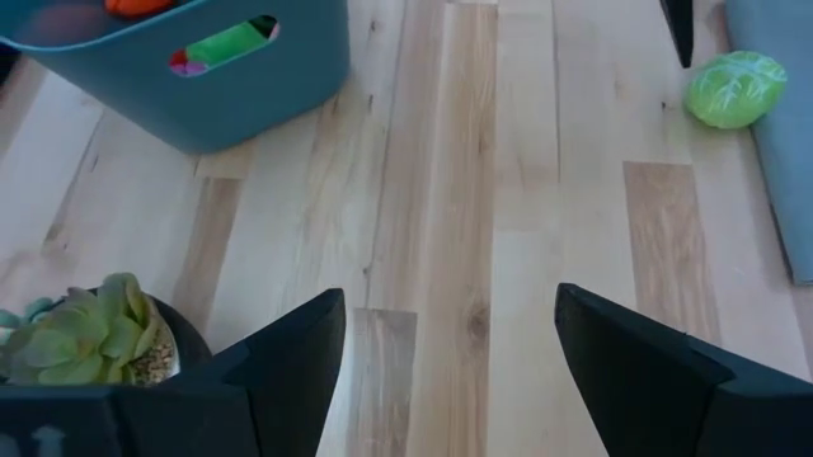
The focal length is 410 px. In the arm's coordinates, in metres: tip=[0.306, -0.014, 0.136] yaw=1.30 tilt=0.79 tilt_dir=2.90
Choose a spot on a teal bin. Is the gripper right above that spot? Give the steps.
Teal bin: pixel (205, 112)
Going straight down, the gripper lands at: (436, 371)
Gap right in the picture ≈ -0.142 m
Gap up in the picture ≈ 0.148 m
Picture right, in the arm's axes = (cos(yaw), sin(yaw)) = (cos(1.30), sin(1.30)) = (0.267, 0.964)
Picture up, in the arm's axes = (-sin(yaw), cos(yaw)) = (-0.964, 0.267)
Move = gap right × picture right + gap up × picture up = -0.142 × (0.267, 0.964) + 0.148 × (-0.964, 0.267) = (-0.181, -0.097) m
Goal = tip + move = (0.306, -0.014) + (-0.181, -0.097) = (0.125, -0.111) m
Length of the move = √((-0.181)² + (-0.097)²) = 0.205 m
Lined up (within 0.02 m)? 0.205 ≥ 0.02, so no
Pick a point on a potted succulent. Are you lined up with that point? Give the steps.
Potted succulent: pixel (97, 337)
Going straight down, the gripper lands at: (436, 371)
Gap right in the picture ≈ -0.150 m
Gap up in the picture ≈ 0.006 m
Picture right, in the arm's axes = (cos(yaw), sin(yaw)) = (cos(1.30), sin(1.30)) = (0.267, 0.964)
Picture up, in the arm's axes = (-sin(yaw), cos(yaw)) = (-0.964, 0.267)
Move = gap right × picture right + gap up × picture up = -0.150 × (0.267, 0.964) + 0.006 × (-0.964, 0.267) = (-0.046, -0.143) m
Goal = tip + move = (0.306, -0.014) + (-0.046, -0.143) = (0.260, -0.157) m
Length of the move = √((-0.046)² + (-0.143)²) = 0.150 m
Lined up (within 0.02 m)? 0.150 ≥ 0.02, so no
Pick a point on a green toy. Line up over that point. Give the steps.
Green toy: pixel (738, 84)
Going straight down, the gripper lands at: (436, 371)
Gap right in the picture ≈ 0.192 m
Gap up in the picture ≈ 0.163 m
Picture right, in the arm's axes = (cos(yaw), sin(yaw)) = (cos(1.30), sin(1.30)) = (0.267, 0.964)
Picture up, in the arm's axes = (-sin(yaw), cos(yaw)) = (-0.964, 0.267)
Move = gap right × picture right + gap up × picture up = 0.192 × (0.267, 0.964) + 0.163 × (-0.964, 0.267) = (-0.106, 0.229) m
Goal = tip + move = (0.306, -0.014) + (-0.106, 0.229) = (0.200, 0.215) m
Length of the move = √((-0.106)² + 0.229²) = 0.252 m
Lined up already (within 0.02 m)? 0.252 ≥ 0.02, so no
